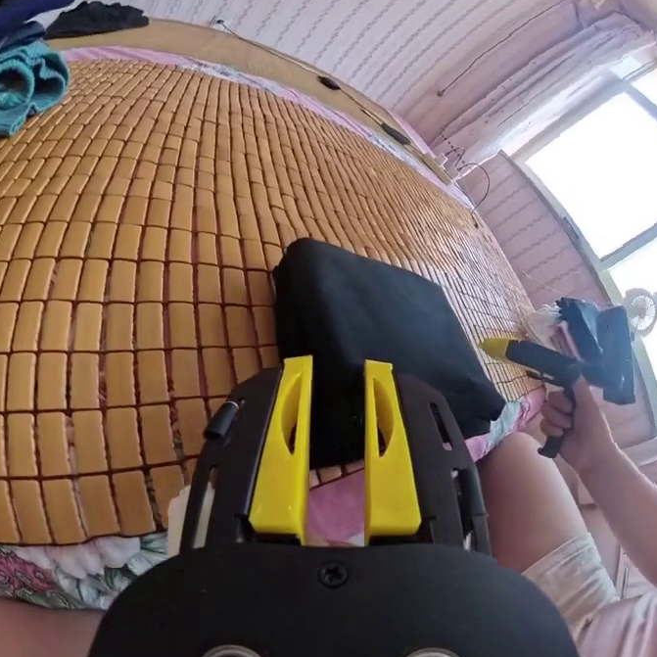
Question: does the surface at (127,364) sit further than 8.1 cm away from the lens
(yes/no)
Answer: yes

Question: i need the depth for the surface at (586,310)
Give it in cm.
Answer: 55.4 cm

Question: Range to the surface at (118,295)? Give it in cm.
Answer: 15.1 cm

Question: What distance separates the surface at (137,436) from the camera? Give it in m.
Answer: 0.120 m

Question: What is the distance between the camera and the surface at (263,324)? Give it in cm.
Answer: 20.4 cm

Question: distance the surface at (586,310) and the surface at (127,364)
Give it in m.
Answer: 0.926 m

